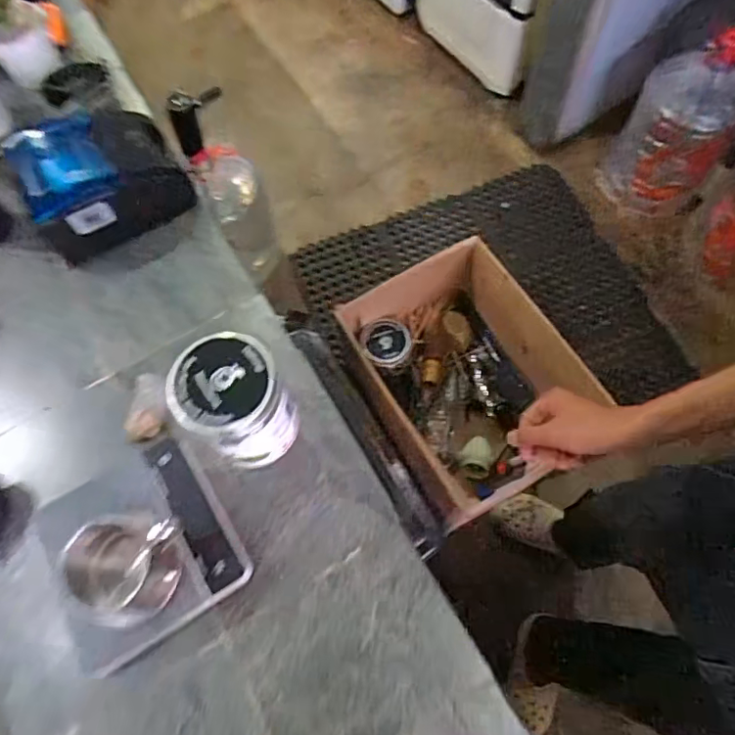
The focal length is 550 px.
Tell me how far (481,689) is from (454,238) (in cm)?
154.4

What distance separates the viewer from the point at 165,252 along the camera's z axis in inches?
25.77

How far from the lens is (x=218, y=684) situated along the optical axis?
1.576ft

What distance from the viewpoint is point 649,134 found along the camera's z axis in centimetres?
169.2

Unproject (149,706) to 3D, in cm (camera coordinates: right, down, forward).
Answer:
(-19.2, 29.6, 47.6)

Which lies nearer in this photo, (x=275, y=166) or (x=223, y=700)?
(x=223, y=700)

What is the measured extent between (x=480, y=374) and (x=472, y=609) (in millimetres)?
637

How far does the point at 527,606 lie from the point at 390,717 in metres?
1.017

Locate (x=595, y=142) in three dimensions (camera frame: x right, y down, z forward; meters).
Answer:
(0.797, -0.792, 1.956)

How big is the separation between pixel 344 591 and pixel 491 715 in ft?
0.512

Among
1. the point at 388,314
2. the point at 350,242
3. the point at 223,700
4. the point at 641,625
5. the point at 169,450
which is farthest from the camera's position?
the point at 350,242

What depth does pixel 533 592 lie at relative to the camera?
1368 millimetres

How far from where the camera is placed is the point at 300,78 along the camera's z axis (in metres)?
2.220

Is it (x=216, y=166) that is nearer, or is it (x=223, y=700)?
(x=223, y=700)

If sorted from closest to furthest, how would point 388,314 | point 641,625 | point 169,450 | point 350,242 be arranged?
point 169,450 < point 388,314 < point 641,625 < point 350,242

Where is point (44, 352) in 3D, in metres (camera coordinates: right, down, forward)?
(-0.370, -0.017, 0.614)

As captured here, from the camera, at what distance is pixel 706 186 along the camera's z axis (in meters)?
1.761

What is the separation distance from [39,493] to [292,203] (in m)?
1.571

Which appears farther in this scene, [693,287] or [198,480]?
[693,287]

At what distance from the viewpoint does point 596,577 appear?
1.334 meters

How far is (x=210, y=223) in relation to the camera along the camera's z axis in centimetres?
67.5

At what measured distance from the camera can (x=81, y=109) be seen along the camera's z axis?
0.759 meters

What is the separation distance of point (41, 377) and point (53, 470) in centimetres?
11.7
